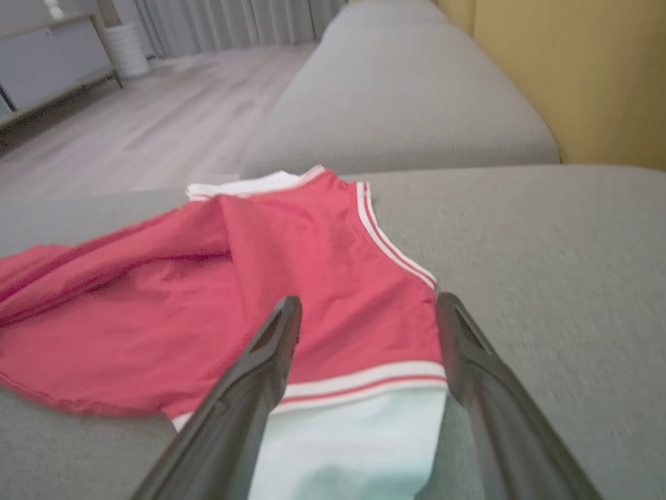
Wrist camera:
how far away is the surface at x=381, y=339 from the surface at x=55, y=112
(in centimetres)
313.3 cm
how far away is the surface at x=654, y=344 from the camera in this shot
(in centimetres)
19.6 cm
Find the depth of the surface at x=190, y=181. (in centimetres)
135.4 cm
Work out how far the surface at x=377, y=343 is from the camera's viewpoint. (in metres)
0.214 m
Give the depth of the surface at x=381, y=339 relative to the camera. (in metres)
0.215 m
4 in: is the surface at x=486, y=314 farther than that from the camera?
yes
